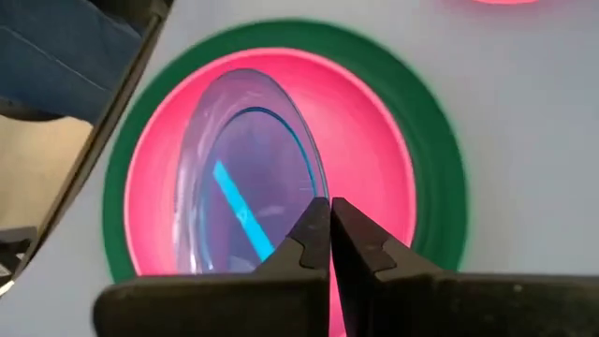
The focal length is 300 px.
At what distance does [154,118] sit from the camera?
8.96 inches

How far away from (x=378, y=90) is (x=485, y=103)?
78 millimetres

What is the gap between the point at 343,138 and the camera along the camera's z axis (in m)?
0.201

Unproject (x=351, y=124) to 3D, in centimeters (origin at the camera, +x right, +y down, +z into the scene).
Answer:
(3.4, -2.9, 19.6)

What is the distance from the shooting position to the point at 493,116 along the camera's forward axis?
21.3 centimetres

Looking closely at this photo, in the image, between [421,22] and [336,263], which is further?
[421,22]

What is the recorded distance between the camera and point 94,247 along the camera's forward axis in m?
0.252

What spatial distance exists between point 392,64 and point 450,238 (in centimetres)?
11.7

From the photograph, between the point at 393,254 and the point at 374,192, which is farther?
the point at 374,192

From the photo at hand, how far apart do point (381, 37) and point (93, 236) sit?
0.286 metres

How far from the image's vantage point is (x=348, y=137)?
0.199 meters

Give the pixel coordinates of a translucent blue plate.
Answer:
(249,206)

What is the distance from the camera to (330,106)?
20.1 cm

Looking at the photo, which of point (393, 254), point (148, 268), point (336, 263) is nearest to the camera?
point (393, 254)

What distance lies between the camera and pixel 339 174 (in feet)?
0.674

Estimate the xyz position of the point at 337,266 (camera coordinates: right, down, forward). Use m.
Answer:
(0.012, 0.029, 0.092)

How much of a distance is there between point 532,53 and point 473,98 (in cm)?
5.2

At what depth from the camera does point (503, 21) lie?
0.223 meters
